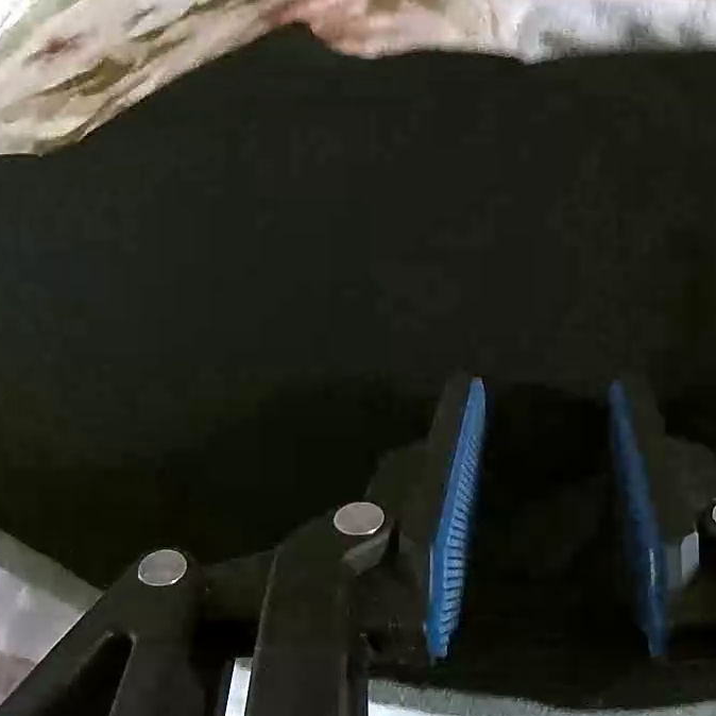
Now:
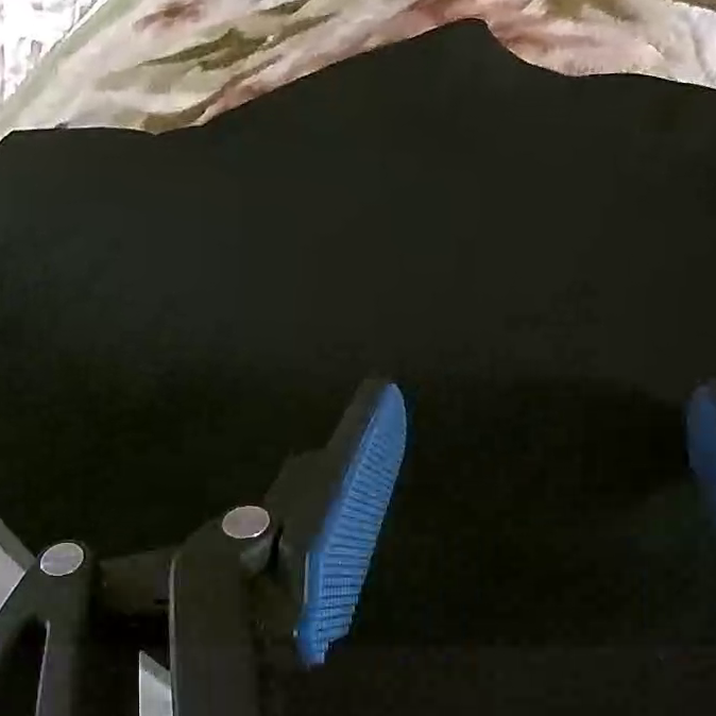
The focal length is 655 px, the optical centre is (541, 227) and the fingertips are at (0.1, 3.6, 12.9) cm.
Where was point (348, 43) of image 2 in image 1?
[203, 56]
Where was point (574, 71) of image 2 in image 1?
[378, 55]
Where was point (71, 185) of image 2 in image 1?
out of view
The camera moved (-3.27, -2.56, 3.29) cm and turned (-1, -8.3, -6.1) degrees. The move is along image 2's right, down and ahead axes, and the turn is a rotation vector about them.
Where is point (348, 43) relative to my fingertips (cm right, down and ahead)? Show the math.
Match in image 1: (203, 56)
Lens distortion: too large to triangulate
Depth by eye ≈ 31.7 cm
Right of the camera ≈ -9.9 cm
Down from the camera ≈ -9.5 cm
From the fingertips = (right, down, depth) - fingertips = (-9.9, -9.5, 31.7) - (0.1, 3.6, 12.9) = (-10.0, -13.1, 18.8) cm
Is that point where the fingertips would close? no
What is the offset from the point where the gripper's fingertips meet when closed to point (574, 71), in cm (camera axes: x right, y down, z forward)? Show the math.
Match in image 1: (378, 55)
Lens distortion: too large to triangulate
Depth by eye ≈ 25.1 cm
Right of the camera = (x - centre x) · depth / focal length = (574 - 541) · 25.1 / 655 = 1.3 cm
Down from the camera = (y - centre y) · depth / focal length = (71 - 227) · 25.1 / 655 = -6.0 cm
From the fingertips = (right, down, depth) - fingertips = (1.3, -6.0, 25.1) - (0.1, 3.6, 12.9) = (1.2, -9.6, 12.2) cm
Is that point where the fingertips would close? no
